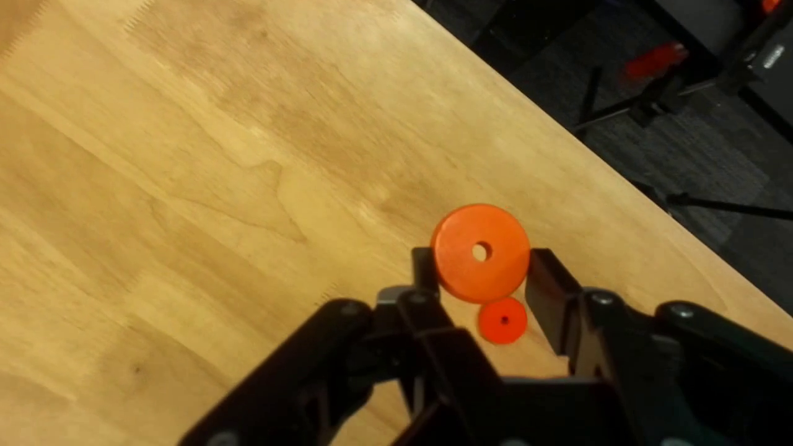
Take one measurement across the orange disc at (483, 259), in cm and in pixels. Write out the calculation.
True span ≈ 3.5 cm
Endpoints: (470, 204), (494, 301)
Span in pixels = √((494 - 470)² + (301 - 204)²) = 100 px
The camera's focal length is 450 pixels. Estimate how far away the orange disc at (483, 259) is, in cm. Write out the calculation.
Distance from the camera = focal length · true span / span in pixels = 450 · 3.5 / 100 = 15.8 cm
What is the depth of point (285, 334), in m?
0.34
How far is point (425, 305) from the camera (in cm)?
12.2
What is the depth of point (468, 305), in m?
0.35
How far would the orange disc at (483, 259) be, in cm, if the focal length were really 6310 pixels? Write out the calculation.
Distance from the camera = focal length · true span / span in pixels = 6310 · 3.5 / 100 = 220.8 cm
